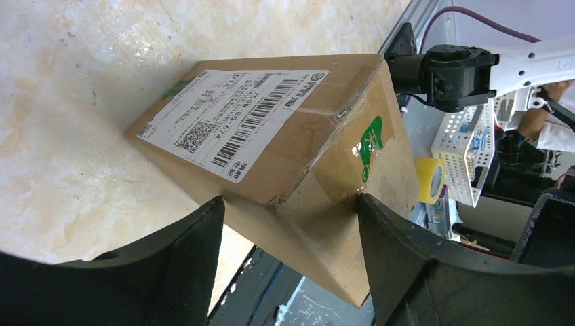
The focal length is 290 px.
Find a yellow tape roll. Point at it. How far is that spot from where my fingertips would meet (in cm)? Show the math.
Where the fingertips would meet: at (292, 201), depth ~ 14.9 cm
Yellow tape roll: at (430, 166), depth ~ 65.9 cm
Forward = object depth - fingertip depth = 65.9 - 14.9 = 51.0 cm
Right of the fingertips ~ 31.1 cm
Down from the fingertips ~ -1.1 cm
Straight-line distance = sqrt(forward**2 + right**2 + down**2) = sqrt(51.0**2 + 31.1**2 + (-1.1)**2) = 59.7 cm
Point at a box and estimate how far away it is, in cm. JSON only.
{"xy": [276, 134], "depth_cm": 13.4}
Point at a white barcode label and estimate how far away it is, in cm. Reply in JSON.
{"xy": [218, 123], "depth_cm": 16.5}
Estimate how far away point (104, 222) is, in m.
0.230
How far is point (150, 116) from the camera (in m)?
0.223
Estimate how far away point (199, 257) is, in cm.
10.5
